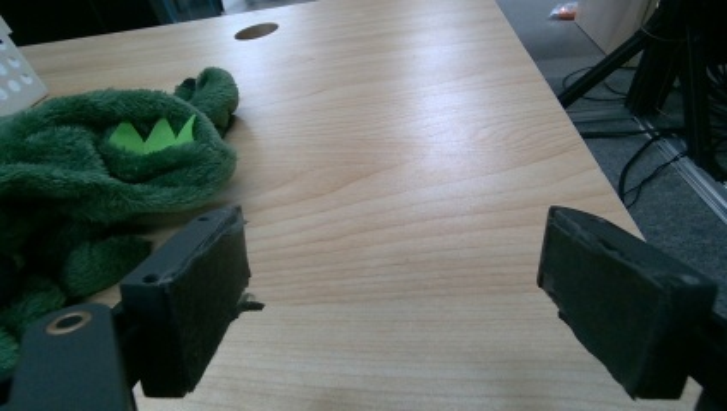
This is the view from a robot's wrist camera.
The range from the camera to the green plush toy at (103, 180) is 0.145 meters.
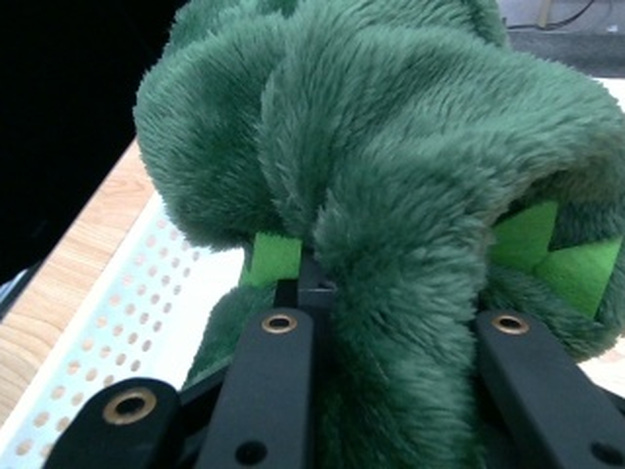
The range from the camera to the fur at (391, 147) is 0.072 meters.
